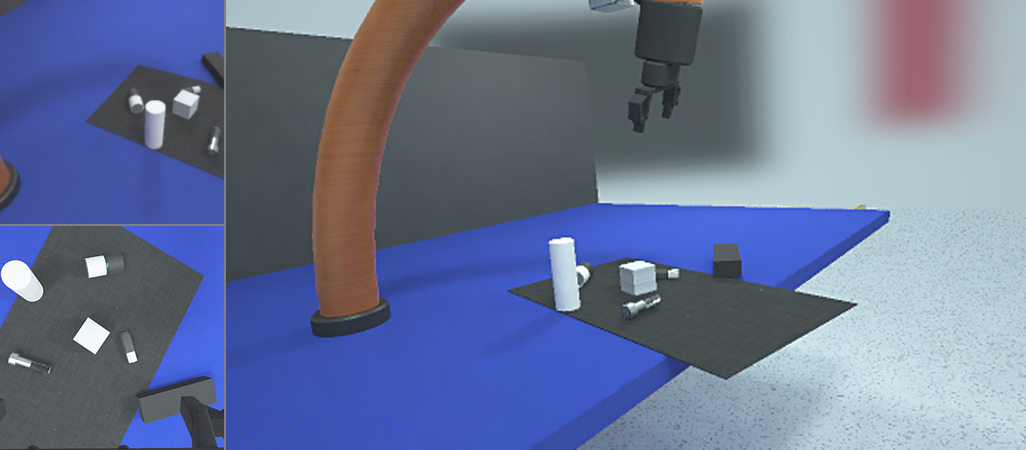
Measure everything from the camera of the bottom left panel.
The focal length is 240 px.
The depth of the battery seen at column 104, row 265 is 0.334 meters.
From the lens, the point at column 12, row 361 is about 0.324 meters away.
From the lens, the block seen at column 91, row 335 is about 0.322 meters away.
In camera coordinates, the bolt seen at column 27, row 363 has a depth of 0.330 meters.
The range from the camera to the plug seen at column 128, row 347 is 0.351 meters.
